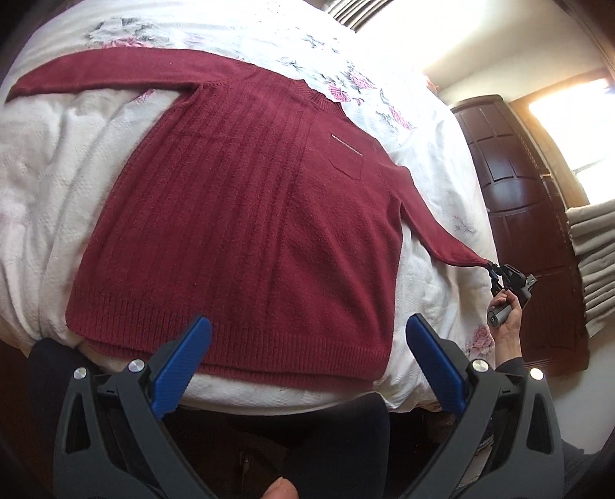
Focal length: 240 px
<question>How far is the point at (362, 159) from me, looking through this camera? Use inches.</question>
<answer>18.7 in</answer>
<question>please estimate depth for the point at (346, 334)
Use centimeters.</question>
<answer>33.1 cm</answer>
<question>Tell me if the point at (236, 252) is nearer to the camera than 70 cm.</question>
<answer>yes</answer>
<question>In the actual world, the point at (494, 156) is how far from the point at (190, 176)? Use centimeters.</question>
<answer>146.9 cm</answer>
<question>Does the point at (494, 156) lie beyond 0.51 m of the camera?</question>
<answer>yes</answer>
